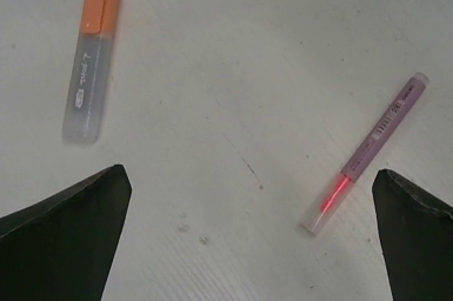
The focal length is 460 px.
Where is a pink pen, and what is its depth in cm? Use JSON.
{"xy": [341, 186], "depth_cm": 27.6}
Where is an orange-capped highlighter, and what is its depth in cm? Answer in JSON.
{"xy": [85, 105], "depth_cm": 30.8}
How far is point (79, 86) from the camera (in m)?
0.312
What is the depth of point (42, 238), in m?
0.096
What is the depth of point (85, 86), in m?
0.311
